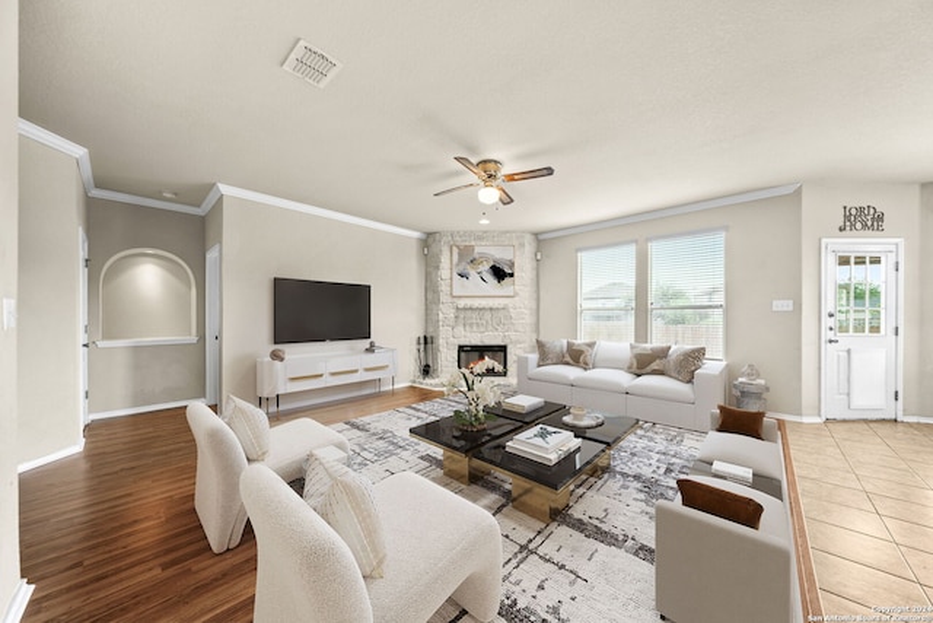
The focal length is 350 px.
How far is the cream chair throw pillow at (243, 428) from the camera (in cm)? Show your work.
Opposite edges: (228, 395), (266, 456)
True size ≈ 43.0 cm
Size in pixels = √((266 - 228)² + (456 - 395)²) = 72 px
Depth = focal length · true size / size in pixels = 350 · 43.0 / 72 = 209.0 cm
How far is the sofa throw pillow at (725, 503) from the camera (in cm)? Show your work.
Opposite edges: (677, 488), (762, 516)
True size ≈ 34.0 cm
Size in pixels = √((762 - 677)² + (516 - 488)²) = 89 px
Depth = focal length · true size / size in pixels = 350 · 34.0 / 89 = 133.7 cm
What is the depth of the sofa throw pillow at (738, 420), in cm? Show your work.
Opposite edges: (718, 419), (763, 425)
True size ≈ 32.4 cm
Size in pixels = √((763 - 718)² + (425 - 419)²) = 45 px
Depth = focal length · true size / size in pixels = 350 · 32.4 / 45 = 252.0 cm
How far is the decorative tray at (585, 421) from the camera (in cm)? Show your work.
Opposite edges: (561, 420), (604, 420)
True size ≈ 34.8 cm
Size in pixels = 604 - 561 = 43 px
Depth = focal length · true size / size in pixels = 350 · 34.8 / 43 = 283.3 cm
